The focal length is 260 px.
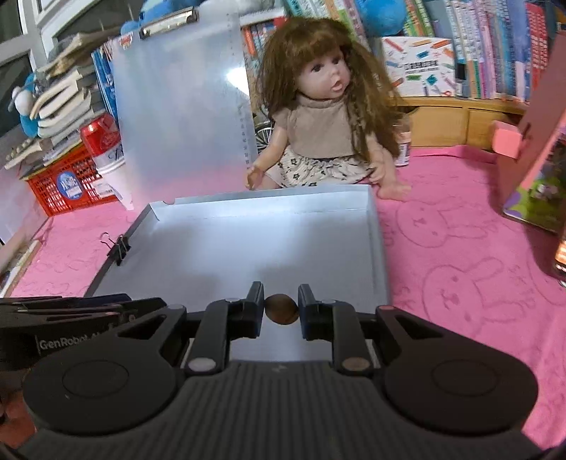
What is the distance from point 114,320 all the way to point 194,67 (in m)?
0.365

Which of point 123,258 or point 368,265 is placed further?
point 123,258

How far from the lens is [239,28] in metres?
0.303

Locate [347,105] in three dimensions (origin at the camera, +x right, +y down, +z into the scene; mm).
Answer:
(82, -145, 290)

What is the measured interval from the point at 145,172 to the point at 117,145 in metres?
0.070

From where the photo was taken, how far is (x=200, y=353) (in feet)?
0.197

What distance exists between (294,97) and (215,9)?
0.674 feet

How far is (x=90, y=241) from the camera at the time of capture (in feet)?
1.241

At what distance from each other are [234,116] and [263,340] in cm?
29.5

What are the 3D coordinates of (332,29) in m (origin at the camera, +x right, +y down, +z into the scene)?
(0.058, -0.215, 0.228)

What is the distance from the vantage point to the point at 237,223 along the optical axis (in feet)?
1.038

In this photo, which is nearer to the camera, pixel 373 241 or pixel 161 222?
pixel 373 241

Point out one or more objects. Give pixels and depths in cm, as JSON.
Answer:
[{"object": "pink cloth", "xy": [460, 269], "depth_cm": 20.7}, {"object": "shallow white tray", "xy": [375, 234], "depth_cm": 23.6}]

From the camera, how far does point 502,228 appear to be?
22.6 centimetres

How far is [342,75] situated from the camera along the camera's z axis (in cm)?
26.1

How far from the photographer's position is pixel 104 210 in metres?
0.456

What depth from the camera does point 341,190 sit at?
0.288 m

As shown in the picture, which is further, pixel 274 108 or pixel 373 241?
pixel 274 108
